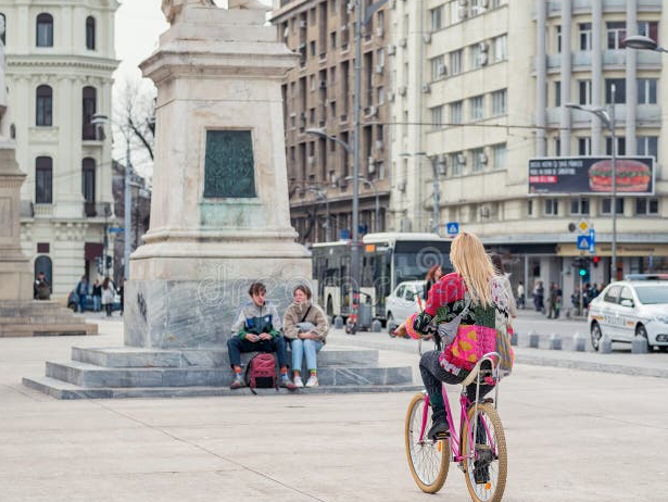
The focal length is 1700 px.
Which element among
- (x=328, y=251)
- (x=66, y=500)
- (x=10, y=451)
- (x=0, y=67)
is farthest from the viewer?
(x=328, y=251)

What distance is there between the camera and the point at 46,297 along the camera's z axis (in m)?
47.8

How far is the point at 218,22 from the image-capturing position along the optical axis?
21.0 meters

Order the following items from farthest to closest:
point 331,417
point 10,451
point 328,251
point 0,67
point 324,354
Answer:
point 328,251
point 0,67
point 324,354
point 331,417
point 10,451

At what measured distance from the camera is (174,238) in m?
20.2

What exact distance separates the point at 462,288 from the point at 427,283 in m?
20.1

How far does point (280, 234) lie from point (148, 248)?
1695mm

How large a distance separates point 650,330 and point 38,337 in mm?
15636

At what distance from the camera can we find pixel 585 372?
25.4 metres

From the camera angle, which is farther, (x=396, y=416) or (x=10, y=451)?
(x=396, y=416)

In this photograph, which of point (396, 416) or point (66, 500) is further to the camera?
point (396, 416)

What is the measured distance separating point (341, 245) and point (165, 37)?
106 ft

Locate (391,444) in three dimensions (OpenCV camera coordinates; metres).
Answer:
(0.46, 1.56, 13.59)

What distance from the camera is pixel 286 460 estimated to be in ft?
41.0

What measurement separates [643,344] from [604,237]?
4616 centimetres

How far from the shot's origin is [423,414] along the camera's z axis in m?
10.9

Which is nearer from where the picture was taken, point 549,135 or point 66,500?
point 66,500

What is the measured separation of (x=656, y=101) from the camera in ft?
257

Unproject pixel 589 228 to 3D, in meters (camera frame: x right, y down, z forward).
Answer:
(11.46, -1.00, 76.03)

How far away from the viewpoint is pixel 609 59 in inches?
3079

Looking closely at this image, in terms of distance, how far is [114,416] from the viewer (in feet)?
53.7

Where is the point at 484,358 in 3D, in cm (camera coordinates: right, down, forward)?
(90, 64, 1009)

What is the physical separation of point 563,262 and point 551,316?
36.5 feet
